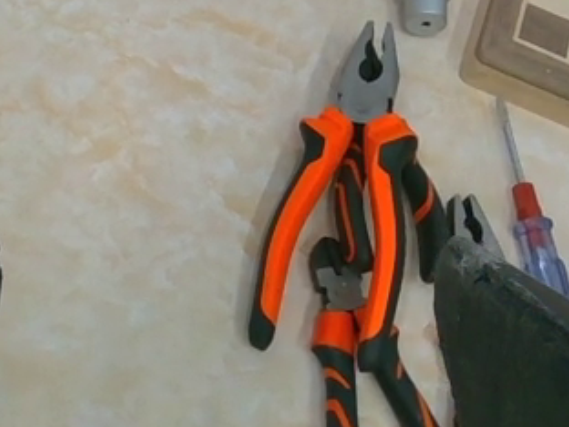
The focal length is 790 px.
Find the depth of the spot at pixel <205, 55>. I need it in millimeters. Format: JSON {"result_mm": 452}
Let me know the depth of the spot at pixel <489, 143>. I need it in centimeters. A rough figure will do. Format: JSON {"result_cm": 47}
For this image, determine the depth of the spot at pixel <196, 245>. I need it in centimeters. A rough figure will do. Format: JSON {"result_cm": 40}
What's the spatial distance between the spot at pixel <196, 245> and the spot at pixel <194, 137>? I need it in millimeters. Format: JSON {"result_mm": 63}
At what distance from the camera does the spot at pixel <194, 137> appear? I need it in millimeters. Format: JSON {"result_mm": 429}
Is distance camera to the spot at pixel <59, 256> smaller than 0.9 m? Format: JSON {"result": true}
